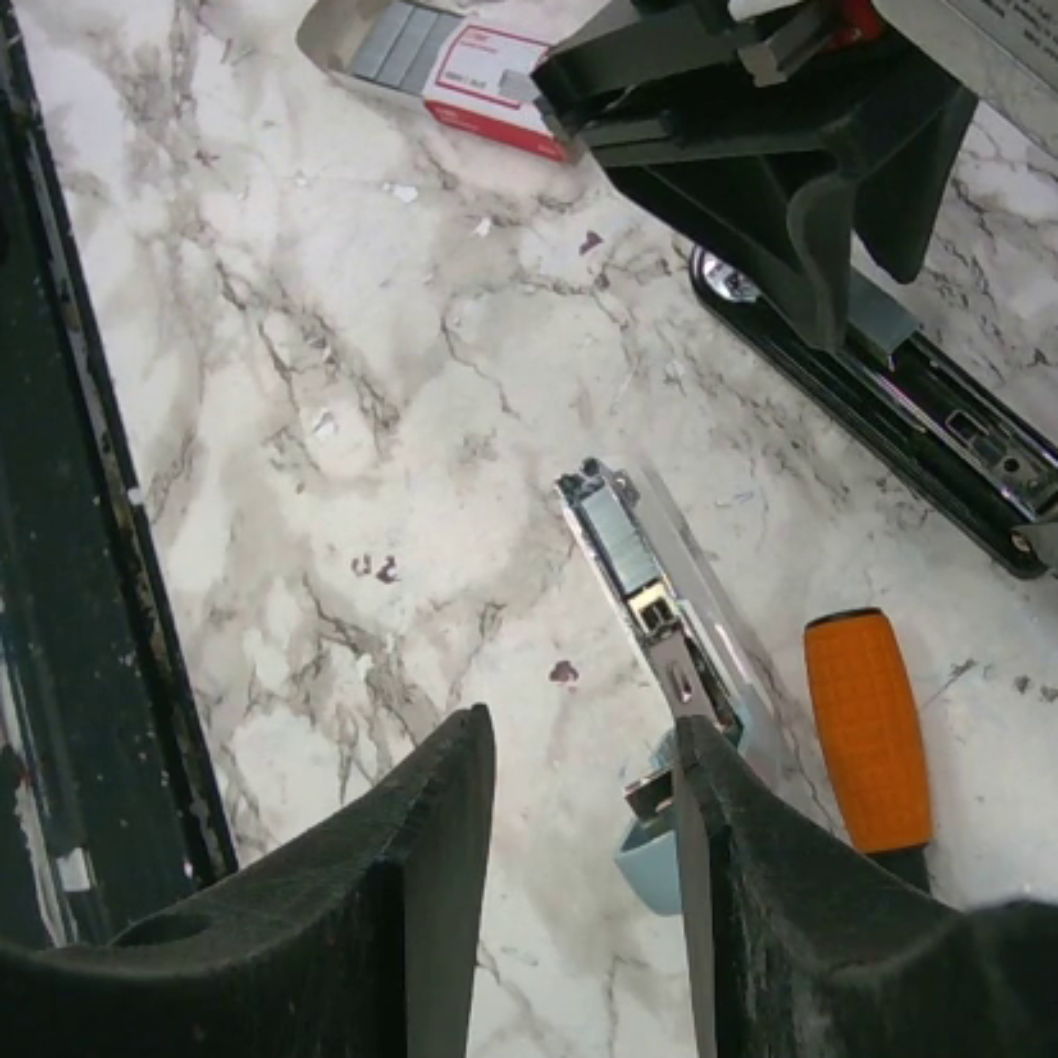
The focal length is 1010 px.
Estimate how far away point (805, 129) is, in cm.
16.2
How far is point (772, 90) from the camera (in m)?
0.176
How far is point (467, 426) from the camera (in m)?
0.357
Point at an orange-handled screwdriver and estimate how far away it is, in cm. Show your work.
Pixel: (869, 728)
Endpoints: (826, 763), (921, 744)
Apparent span = √((921 − 826)² + (763 − 744)²) = 97 px
Physical span ≈ 2.5 cm
Depth = focal length × physical span ÷ apparent span = 1010 × 2.5 ÷ 97 = 26.0 cm
